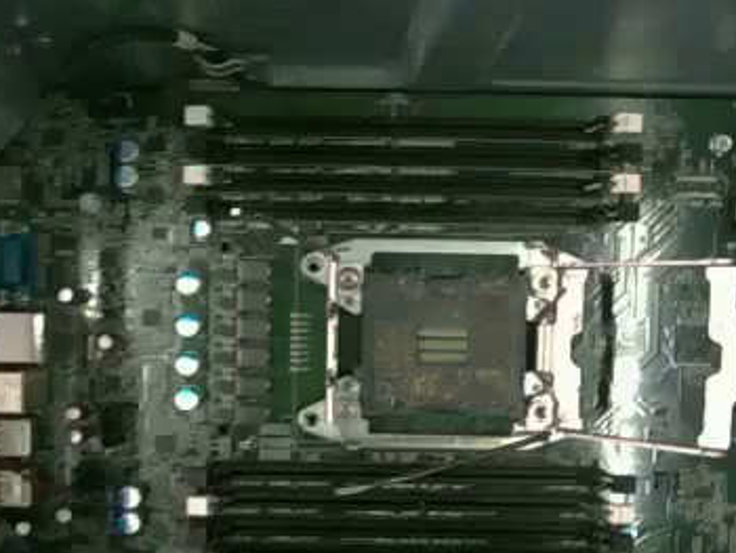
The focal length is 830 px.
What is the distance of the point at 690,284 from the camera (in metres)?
0.312

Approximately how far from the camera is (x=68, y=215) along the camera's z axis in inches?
12.09

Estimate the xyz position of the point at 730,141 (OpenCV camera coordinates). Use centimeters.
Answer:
(13.2, -4.8, 31.7)

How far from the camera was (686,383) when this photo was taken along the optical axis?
1.020 feet

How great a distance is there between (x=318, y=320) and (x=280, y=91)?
8.8cm

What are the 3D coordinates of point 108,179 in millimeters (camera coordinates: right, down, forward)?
(-98, -36, 310)

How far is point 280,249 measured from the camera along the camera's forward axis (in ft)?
1.022

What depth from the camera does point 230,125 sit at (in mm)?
316

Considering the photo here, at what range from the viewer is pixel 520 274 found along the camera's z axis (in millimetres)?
311

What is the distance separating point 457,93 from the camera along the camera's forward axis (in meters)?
0.328

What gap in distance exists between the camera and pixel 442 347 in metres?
0.306

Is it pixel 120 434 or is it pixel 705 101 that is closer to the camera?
pixel 120 434

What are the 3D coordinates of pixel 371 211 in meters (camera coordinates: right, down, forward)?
(0.001, -0.024, 0.318)

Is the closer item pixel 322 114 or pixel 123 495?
pixel 123 495

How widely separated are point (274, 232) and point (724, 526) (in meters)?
0.201

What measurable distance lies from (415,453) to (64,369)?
0.134 m

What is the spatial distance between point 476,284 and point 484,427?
0.053 metres

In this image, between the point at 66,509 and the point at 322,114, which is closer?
the point at 66,509

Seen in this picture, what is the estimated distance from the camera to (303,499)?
301 millimetres

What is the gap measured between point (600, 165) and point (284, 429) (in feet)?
0.502

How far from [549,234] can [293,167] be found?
9.9 centimetres
